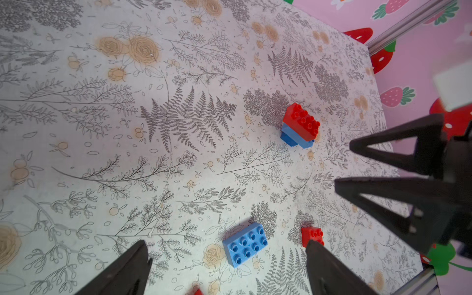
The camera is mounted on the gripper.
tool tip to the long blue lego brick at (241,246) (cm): 15.9
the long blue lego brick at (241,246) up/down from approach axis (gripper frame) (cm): 12.9 down
